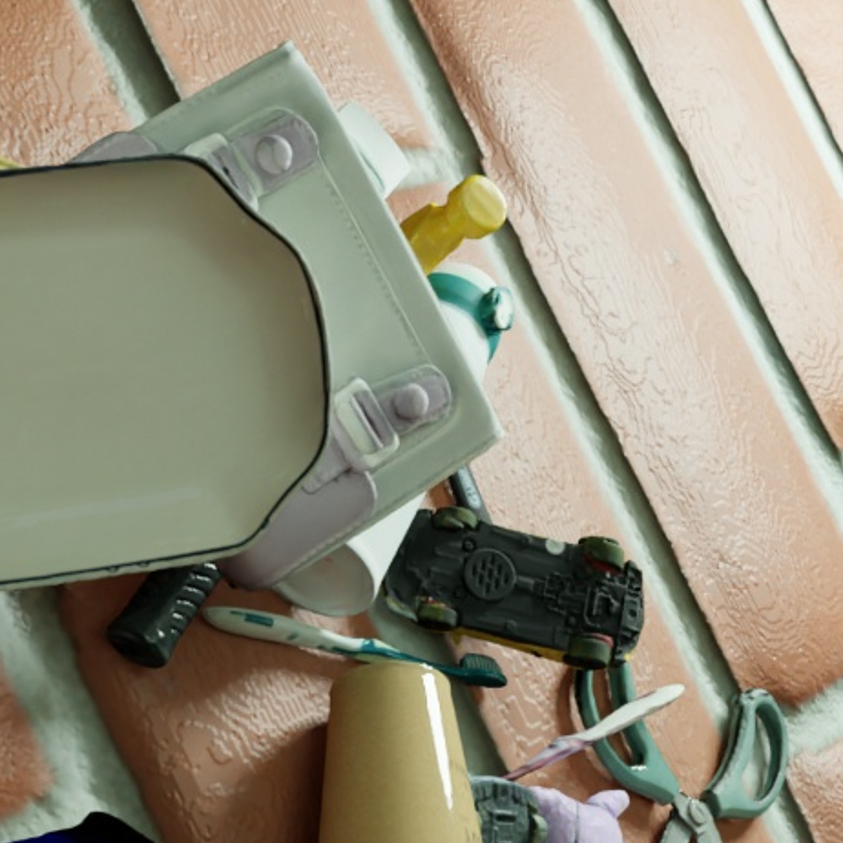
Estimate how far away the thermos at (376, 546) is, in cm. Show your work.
Edges: (485, 271), (316, 614)
Physical span across the line of sight ~ 20.3 cm
Span in pixels = sqrt((485 - 316)**2 + (614 - 271)**2) = 382 px
Focal length ~ 1670 px
Depth = focal length * physical span / span in pixels = 1670 * 20.3 / 382 = 88.7 cm
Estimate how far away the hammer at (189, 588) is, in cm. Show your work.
Edges: (486, 181), (121, 654)
Physical span across the line of sight ~ 29.9 cm
Span in pixels = sqrt((486 - 121)**2 + (654 - 181)**2) = 597 px
Depth = focal length * physical span / span in pixels = 1670 * 29.9 / 597 = 83.6 cm
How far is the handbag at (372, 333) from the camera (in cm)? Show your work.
Edges: (199, 93), (380, 522)
Physical span across the line of sight ~ 20.4 cm
Span in pixels = sqrt((380 - 199)**2 + (522 - 93)**2) = 466 px
Depth = focal length * physical span / span in pixels = 1670 * 20.4 / 466 = 73.1 cm
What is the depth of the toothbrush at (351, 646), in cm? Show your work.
Edges: (200, 615), (506, 676)
Physical span across the line of sight ~ 16.2 cm
Span in pixels = sqrt((506 - 200)**2 + (676 - 615)**2) = 312 px
Depth = focal length * physical span / span in pixels = 1670 * 16.2 / 312 = 86.7 cm
